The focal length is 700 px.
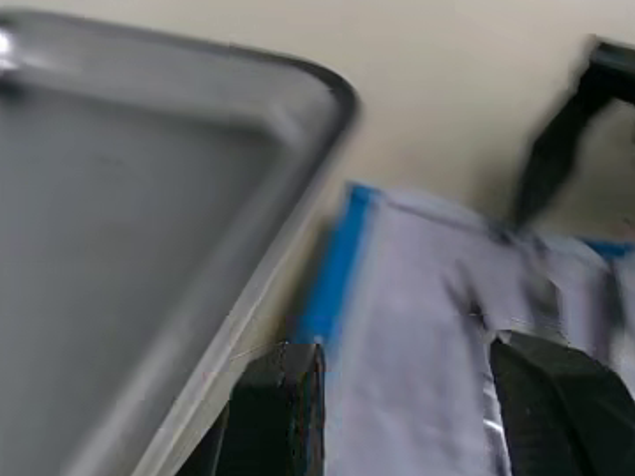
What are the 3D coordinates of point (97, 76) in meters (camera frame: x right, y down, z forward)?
(-0.105, -0.076, 0.341)

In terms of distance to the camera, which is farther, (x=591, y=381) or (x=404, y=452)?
(x=404, y=452)

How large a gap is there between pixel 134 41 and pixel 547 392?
0.955 feet

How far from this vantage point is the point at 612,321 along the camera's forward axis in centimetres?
21.6

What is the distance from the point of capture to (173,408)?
194 mm

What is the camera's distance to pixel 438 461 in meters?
0.178

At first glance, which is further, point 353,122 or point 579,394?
point 353,122

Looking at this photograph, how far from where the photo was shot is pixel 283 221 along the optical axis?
0.251 metres

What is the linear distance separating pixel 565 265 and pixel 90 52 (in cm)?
23.8

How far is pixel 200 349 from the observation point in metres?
0.211

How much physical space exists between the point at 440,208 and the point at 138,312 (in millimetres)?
114

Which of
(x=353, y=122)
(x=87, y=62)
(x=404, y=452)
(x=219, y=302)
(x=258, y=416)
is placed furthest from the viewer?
(x=87, y=62)

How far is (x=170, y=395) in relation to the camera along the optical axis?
19.8 centimetres

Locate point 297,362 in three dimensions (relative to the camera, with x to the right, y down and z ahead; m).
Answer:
(-0.003, 0.016, 0.087)

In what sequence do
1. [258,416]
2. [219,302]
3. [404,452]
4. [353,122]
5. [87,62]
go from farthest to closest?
[87,62] → [353,122] → [219,302] → [404,452] → [258,416]

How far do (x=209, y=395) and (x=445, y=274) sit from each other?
9.0 cm

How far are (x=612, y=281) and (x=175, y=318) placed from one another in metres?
0.145

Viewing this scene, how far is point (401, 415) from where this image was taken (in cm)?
19.1

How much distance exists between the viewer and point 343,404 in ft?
0.637

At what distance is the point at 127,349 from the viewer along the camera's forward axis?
21.3 centimetres

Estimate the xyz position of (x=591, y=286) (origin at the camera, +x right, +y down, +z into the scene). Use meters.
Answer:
(0.092, 0.016, 0.230)

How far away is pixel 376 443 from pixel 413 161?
142 mm

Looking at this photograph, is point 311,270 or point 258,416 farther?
point 311,270
